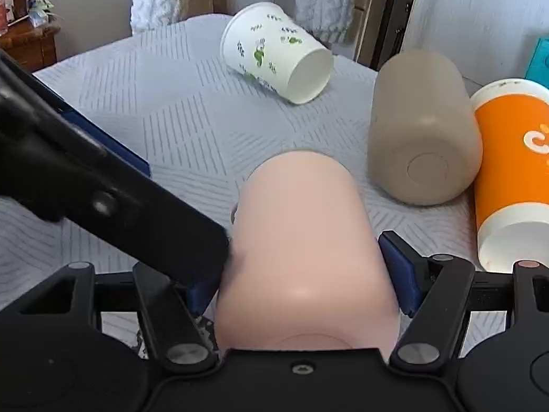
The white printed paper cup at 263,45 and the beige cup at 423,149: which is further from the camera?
white printed paper cup
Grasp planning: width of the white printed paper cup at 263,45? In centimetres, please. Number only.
5.8
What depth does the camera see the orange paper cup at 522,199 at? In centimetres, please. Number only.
19.4
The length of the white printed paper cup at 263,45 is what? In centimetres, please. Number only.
9.9
